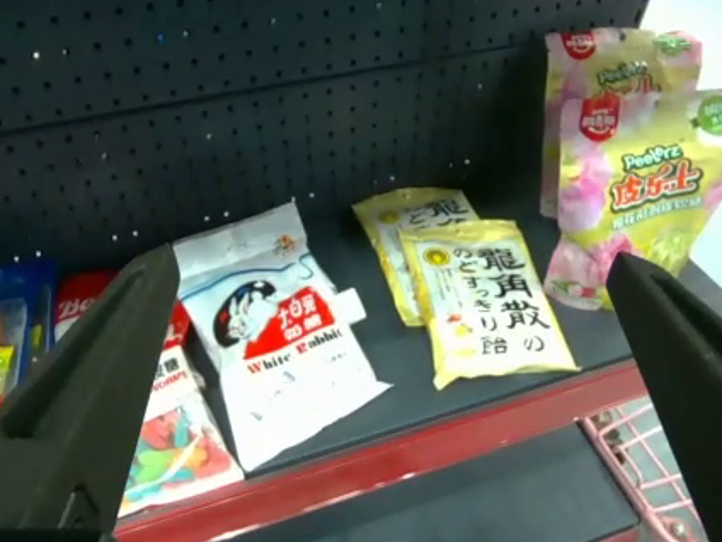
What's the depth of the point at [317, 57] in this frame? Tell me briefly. Somewhere near 52.7 cm.
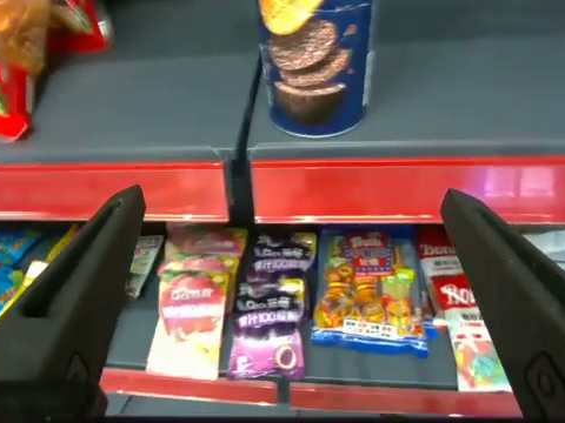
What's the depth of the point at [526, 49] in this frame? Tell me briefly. Somewhere near 29.7 cm.
